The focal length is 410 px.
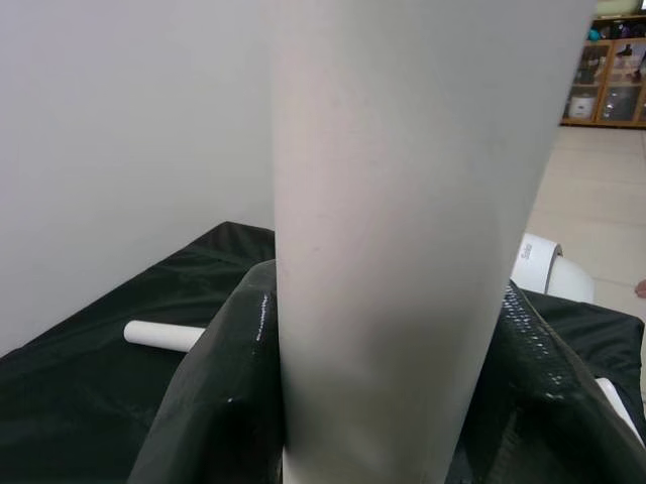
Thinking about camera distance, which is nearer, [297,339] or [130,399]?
[297,339]

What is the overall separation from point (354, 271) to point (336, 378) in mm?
16

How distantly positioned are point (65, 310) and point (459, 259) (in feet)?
2.012

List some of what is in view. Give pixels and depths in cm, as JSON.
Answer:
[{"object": "leg", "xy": [404, 201], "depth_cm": 5.1}]

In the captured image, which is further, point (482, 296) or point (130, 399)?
point (130, 399)

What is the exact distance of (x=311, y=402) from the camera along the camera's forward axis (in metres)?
0.061

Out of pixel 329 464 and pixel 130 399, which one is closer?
pixel 329 464

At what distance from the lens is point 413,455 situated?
0.209 ft

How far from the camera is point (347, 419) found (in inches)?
2.39

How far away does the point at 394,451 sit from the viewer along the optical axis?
6.3 centimetres

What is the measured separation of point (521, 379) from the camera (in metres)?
0.055

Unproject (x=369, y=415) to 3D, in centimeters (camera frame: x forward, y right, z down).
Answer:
(6.0, 0.6, 2.6)

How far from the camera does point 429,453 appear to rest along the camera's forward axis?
2.53 inches

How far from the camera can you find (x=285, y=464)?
0.073 m

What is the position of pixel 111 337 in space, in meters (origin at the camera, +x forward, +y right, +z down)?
(0.466, -0.246, 0.112)

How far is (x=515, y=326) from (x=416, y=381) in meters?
0.018

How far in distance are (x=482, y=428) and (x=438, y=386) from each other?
0.011 metres

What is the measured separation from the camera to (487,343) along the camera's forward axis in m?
0.060
